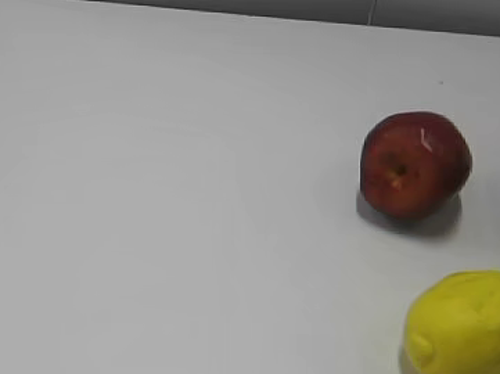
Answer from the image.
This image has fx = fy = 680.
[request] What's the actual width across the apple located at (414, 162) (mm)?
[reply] 66 millimeters
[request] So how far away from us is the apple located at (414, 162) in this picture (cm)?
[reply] 41.6 centimeters
